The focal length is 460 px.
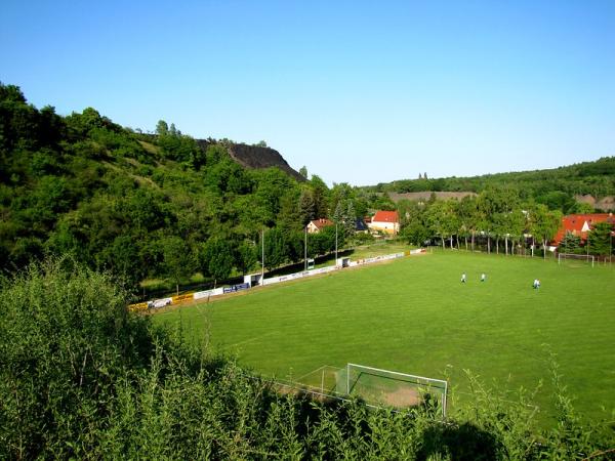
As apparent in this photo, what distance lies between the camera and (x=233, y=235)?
72.6 metres

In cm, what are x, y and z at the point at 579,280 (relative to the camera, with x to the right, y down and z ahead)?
(3073, 561, 5203)

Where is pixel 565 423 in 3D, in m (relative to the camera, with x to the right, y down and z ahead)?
(4.83, 3.62, 8.63)

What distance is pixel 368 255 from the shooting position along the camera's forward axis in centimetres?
7988

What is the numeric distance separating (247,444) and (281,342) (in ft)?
71.9

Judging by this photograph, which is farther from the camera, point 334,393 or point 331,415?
point 334,393

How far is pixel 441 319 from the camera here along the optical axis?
118 ft

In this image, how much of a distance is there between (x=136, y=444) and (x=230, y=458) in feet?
6.12

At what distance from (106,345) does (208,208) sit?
68.2 meters

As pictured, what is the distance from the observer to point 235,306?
137ft

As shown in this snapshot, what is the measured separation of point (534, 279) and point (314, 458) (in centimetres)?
5258

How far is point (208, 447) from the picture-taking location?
27.7ft

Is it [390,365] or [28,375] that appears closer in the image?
[28,375]

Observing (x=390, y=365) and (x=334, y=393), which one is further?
(x=390, y=365)

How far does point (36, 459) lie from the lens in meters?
8.81

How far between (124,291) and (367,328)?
19305 mm

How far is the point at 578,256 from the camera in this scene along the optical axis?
7062 cm

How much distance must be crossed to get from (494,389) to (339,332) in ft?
41.1

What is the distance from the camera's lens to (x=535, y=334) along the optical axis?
31062mm

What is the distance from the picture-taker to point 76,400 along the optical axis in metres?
10.5

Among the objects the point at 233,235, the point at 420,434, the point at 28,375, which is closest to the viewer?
the point at 420,434

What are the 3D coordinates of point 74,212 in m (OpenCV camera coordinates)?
(-29.07, -2.24, 57.44)

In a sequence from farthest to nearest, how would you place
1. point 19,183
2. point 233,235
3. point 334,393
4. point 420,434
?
point 233,235, point 19,183, point 334,393, point 420,434
